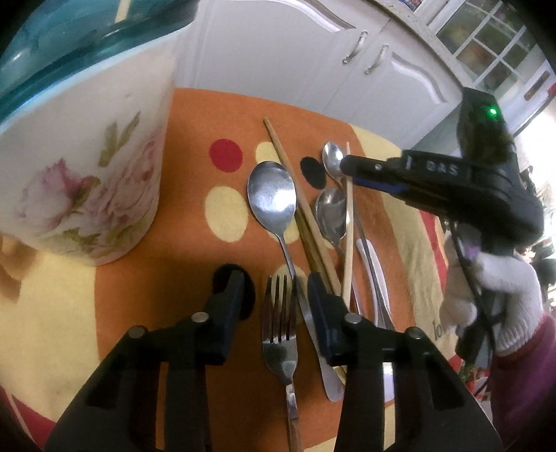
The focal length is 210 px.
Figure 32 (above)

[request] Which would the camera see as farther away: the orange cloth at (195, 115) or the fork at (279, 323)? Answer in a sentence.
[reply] Of the two, the orange cloth at (195, 115) and the fork at (279, 323), the farther is the orange cloth.
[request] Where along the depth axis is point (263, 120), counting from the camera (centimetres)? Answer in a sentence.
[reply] The camera is separated from point (263, 120) by 19.9 cm.
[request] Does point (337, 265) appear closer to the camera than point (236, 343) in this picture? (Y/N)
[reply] N
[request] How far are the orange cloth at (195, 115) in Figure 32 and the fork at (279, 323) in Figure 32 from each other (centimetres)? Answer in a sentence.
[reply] The direct distance between the orange cloth at (195, 115) in Figure 32 and the fork at (279, 323) in Figure 32 works out to 18.9 cm.
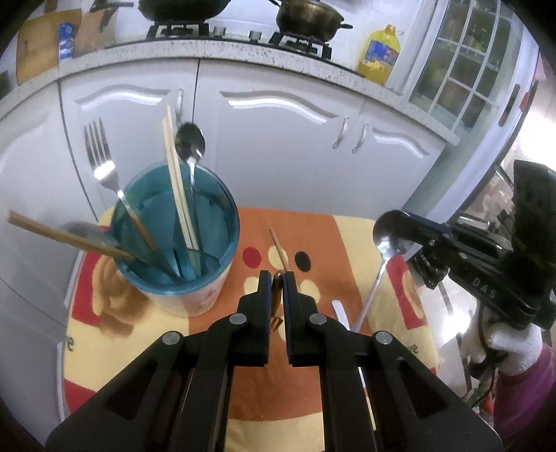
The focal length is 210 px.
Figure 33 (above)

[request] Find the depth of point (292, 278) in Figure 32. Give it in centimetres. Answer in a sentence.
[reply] The range from the camera to point (292, 278) in Figure 32 is 14.1 cm.
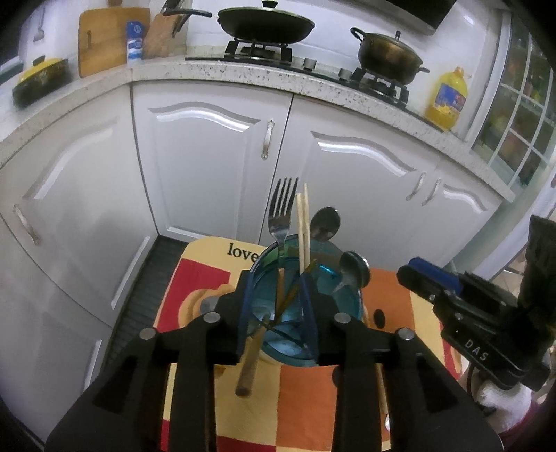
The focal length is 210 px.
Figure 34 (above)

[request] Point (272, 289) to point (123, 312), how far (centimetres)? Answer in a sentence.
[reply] distance from point (272, 289) to point (123, 312) is roughly 76.4 cm
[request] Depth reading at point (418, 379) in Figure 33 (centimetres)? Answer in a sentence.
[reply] Point (418, 379) in Figure 33 sits 4.4 cm from the camera.
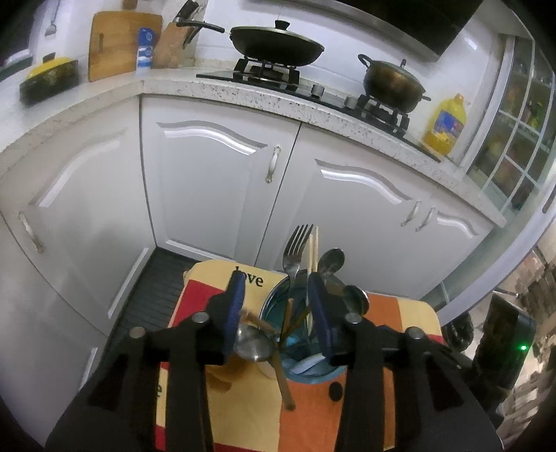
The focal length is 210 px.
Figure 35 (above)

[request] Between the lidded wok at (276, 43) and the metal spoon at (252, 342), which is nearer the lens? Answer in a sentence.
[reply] Looking at the metal spoon at (252, 342) and the lidded wok at (276, 43), what sits nearer the lens is the metal spoon.
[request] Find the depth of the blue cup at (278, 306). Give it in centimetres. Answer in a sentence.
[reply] The distance from the camera to the blue cup at (278, 306) comes out to 23.1 cm.
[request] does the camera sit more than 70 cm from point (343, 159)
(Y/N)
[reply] N
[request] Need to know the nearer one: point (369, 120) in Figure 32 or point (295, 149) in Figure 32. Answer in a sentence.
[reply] Checking point (369, 120) in Figure 32 against point (295, 149) in Figure 32, the one with less depth is point (295, 149) in Figure 32.
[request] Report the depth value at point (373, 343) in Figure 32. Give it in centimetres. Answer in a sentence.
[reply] The depth at point (373, 343) in Figure 32 is 6.2 cm.
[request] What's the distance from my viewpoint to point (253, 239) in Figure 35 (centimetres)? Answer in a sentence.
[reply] The depth at point (253, 239) in Figure 35 is 74.7 cm.
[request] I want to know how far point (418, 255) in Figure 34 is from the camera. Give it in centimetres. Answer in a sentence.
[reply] The depth of point (418, 255) in Figure 34 is 75.8 cm.
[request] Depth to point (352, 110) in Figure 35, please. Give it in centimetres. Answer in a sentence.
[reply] In camera coordinates, point (352, 110) in Figure 35 has a depth of 50.0 cm.
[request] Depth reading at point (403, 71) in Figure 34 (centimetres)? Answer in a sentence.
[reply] The range from the camera to point (403, 71) in Figure 34 is 46.6 cm.
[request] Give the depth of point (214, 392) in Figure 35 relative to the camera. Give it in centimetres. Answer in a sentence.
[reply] Point (214, 392) in Figure 35 has a depth from the camera of 22.2 cm.
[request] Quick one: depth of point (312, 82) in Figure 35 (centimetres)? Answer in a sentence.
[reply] Seen from the camera, point (312, 82) in Figure 35 lies at a depth of 81.6 cm.
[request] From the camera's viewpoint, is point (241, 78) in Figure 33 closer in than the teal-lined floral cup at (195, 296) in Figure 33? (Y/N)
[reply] N
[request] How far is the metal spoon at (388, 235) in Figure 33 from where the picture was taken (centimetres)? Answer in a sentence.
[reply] The metal spoon at (388, 235) in Figure 33 has a depth from the camera of 16.9 cm.
